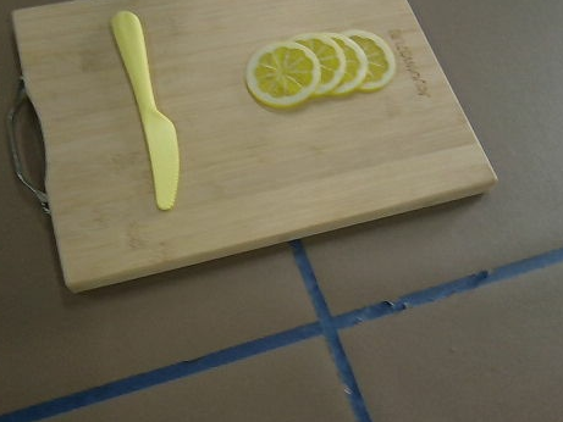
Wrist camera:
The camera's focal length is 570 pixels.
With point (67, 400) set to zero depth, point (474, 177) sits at 9.0 cm.
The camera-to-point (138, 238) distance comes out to 39.4 cm.
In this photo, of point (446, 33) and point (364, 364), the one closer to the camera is point (364, 364).
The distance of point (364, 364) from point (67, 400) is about 20.0 cm.
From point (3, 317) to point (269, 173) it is 21.2 cm.
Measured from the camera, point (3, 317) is 37.5 cm away.
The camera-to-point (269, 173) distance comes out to 42.7 cm.
